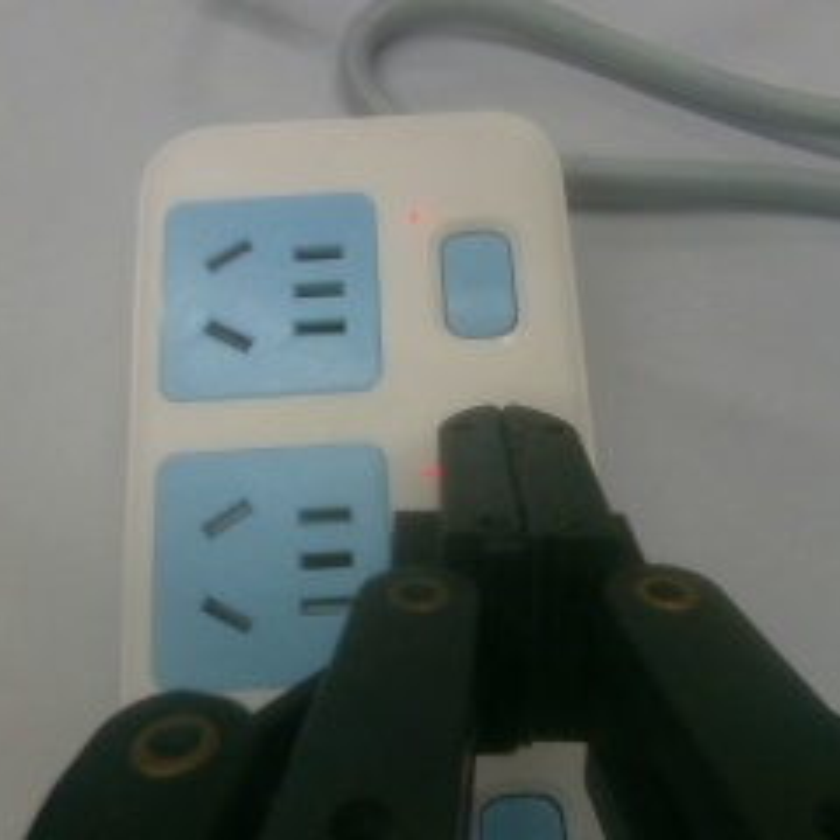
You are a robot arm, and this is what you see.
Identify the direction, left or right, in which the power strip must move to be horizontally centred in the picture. right
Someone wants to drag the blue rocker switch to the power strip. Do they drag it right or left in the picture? left
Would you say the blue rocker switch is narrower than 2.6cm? yes
